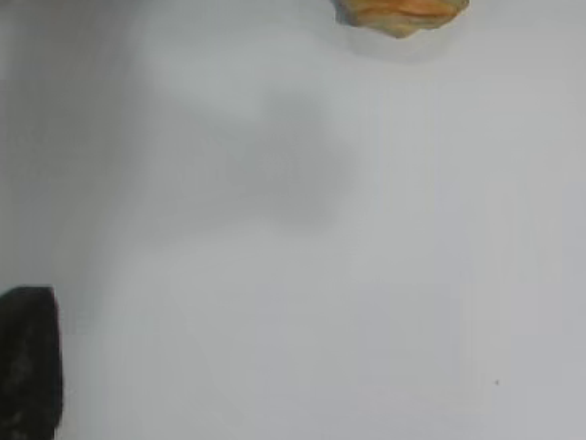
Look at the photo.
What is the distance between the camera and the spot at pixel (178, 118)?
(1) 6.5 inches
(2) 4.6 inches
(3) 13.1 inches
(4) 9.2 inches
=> 3
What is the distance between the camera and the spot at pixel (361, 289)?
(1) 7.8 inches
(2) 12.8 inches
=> 2
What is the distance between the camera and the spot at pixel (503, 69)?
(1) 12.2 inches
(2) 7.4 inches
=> 1
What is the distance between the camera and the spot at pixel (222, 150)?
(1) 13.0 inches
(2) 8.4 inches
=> 1
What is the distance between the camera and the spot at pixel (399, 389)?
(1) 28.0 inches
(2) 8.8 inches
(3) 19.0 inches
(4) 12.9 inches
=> 4
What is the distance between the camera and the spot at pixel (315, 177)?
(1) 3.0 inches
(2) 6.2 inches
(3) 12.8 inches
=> 3
